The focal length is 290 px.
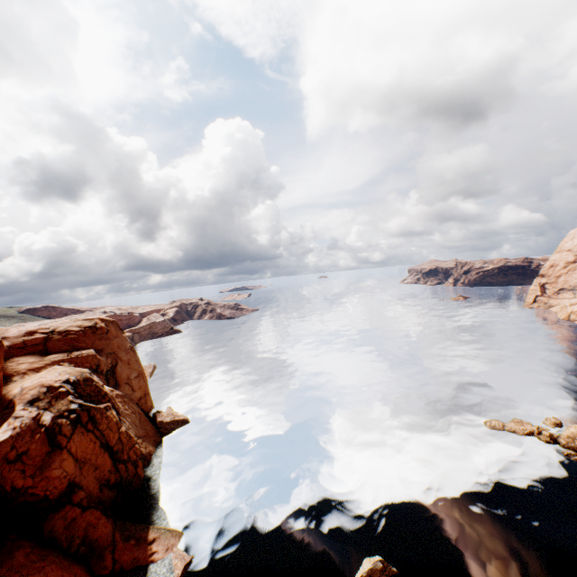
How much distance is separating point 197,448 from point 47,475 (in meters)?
20.6

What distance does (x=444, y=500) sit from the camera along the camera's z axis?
96.3 ft

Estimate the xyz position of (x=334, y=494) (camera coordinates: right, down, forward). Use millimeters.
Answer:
(5090, 22582, 31625)

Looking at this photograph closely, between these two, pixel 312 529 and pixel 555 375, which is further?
pixel 555 375

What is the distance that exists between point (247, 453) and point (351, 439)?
14.7m

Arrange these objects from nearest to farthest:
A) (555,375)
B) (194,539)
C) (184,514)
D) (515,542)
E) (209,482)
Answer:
(515,542), (194,539), (184,514), (209,482), (555,375)

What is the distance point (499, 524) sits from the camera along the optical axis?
26.3m

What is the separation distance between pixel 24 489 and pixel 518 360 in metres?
79.7

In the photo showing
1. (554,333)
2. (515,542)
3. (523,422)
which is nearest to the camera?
(515,542)

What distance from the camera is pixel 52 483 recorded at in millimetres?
24781

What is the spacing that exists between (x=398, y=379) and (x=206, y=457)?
38.5m

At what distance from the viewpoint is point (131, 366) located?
53.8 metres

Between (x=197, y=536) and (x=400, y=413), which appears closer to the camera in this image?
(x=197, y=536)

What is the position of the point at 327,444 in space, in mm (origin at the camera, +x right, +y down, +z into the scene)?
(5454, 21755, 40125)

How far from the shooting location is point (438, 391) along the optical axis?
51500 mm

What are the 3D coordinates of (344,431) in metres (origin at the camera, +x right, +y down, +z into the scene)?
(8.37, 21.22, 42.84)

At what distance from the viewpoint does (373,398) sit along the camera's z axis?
51406mm

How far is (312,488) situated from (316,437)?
9.38 m

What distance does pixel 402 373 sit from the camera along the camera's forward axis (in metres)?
60.6

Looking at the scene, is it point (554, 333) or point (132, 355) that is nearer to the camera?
point (132, 355)

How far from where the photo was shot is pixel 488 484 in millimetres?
30734

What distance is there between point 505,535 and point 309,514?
17.4 m

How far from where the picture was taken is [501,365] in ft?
194
